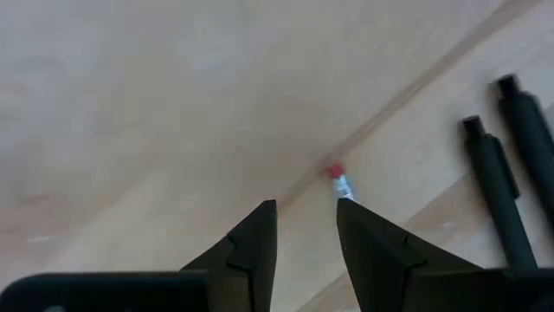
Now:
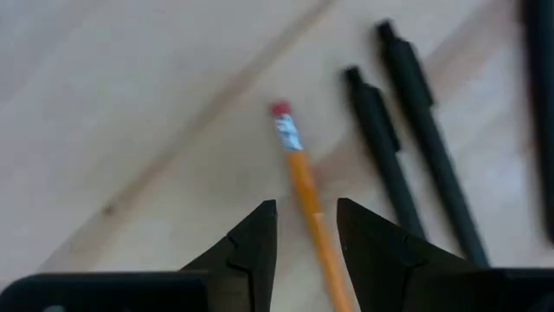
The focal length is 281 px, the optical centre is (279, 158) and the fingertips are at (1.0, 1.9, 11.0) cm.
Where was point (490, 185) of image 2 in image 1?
out of view
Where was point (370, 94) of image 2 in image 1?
[489, 142]
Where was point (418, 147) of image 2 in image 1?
[536, 196]
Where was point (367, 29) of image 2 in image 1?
[489, 84]
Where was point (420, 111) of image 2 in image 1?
[542, 161]
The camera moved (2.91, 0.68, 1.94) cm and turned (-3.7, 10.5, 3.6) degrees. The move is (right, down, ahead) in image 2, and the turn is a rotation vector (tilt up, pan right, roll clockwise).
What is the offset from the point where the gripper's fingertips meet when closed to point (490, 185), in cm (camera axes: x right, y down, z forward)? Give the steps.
Same point in image 1: out of view, so can't triangulate
Estimated depth ≈ 14.2 cm
Right of the camera ≈ 10.8 cm
Down from the camera ≈ 1.3 cm
From the fingertips = (right, down, depth) - fingertips = (10.8, 1.3, 14.2) - (1.0, 1.9, 11.0) = (9.8, -0.6, 3.2) cm
If I closed now, would that point be between the fingertips? no
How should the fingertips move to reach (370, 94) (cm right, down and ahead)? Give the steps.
Same point in image 1: (489, 142)
Lens distortion: small
Without the rotation = (489, 142) rotated by (3.7, -10.5, -3.6) degrees = (417, 116)
Disparity in x = 417 - 370 = 47 px
Pixels from centre = 417 - 279 = 138 px
Depth = (focal length · move right - pixels from centre · move ahead) / disparity = (281 · 2.91 - 138 · 1.94) / 47 = (817.71 - 267.72) / 47 = 549.99 / 47 = 11.7 cm
Right of the camera = (x - centre x) · depth / focal length = (370 - 279) · 11.7 / 281 = 3.8 cm
Down from the camera = (y - centre y) · depth / focal length = (94 - 158) · 11.7 / 281 = -2.7 cm
From the fingertips = (right, down, depth) - fingertips = (3.8, -2.7, 11.7) - (1.0, 1.9, 11.0) = (2.8, -4.6, 0.7) cm
If I closed now, would that point be between the fingertips? no
